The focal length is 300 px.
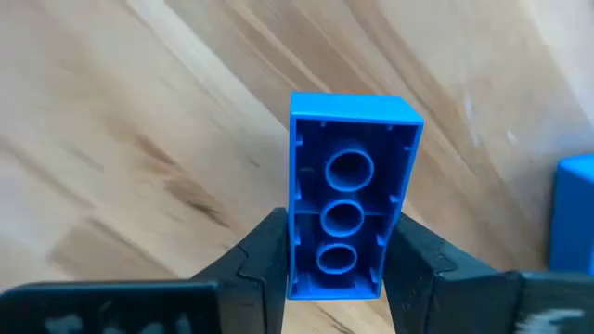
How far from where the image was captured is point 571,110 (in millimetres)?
113

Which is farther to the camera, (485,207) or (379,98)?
(485,207)

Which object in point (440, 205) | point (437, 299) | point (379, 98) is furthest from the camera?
point (440, 205)

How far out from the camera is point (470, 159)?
0.400ft

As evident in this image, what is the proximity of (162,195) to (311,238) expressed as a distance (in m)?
0.074

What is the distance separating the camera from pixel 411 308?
7.1 cm

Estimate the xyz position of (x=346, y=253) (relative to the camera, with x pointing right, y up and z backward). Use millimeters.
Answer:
(14, -28, -97)

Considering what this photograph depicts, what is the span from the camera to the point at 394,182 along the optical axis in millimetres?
82

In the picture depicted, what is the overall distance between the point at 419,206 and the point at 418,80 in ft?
0.178

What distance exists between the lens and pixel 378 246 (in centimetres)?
8.9

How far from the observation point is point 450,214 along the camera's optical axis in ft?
0.434

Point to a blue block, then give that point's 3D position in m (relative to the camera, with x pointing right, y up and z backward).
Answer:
(345, 194), at (0.012, -0.007, -0.084)

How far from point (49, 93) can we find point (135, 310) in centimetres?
12.0

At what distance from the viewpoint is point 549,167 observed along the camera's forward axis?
123 mm

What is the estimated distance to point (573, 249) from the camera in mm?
118

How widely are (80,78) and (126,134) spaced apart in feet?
0.084

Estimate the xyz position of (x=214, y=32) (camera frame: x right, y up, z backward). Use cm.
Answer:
(-3.1, 4.8, -10.5)

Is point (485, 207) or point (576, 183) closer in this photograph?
point (576, 183)
